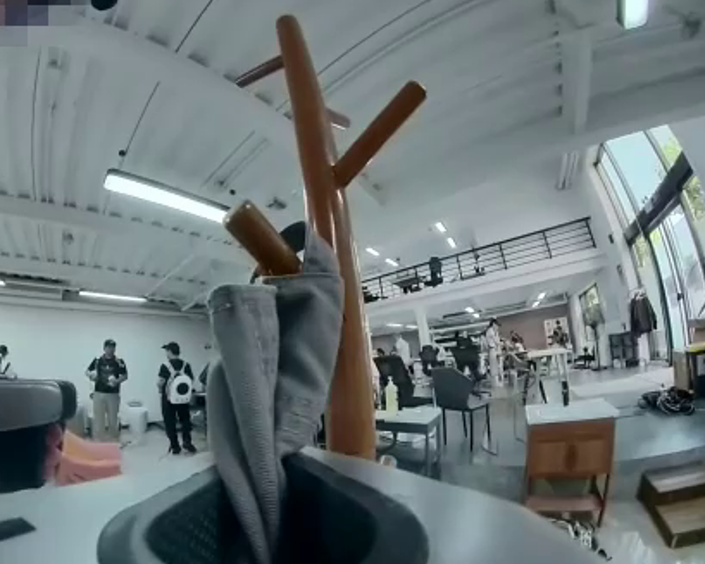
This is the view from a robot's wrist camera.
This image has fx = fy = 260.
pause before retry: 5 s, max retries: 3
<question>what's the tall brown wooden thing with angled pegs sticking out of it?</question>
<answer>It's a wooden coat rack.</answer>
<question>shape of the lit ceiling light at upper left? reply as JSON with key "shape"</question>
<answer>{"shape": "long rectangular bar"}</answer>
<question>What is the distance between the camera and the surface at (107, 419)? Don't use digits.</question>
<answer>two hundred seventeen centimetres</answer>
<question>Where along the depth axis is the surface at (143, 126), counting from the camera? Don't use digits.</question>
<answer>one hundred twenty-eight centimetres</answer>
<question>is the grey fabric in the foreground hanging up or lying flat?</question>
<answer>hanging up</answer>
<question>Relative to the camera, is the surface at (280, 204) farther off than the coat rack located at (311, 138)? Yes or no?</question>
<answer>yes</answer>
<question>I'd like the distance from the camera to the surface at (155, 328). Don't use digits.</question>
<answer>three hundred eighty-nine centimetres</answer>
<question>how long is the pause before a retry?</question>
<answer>The pause before a retry is 5 s.</answer>
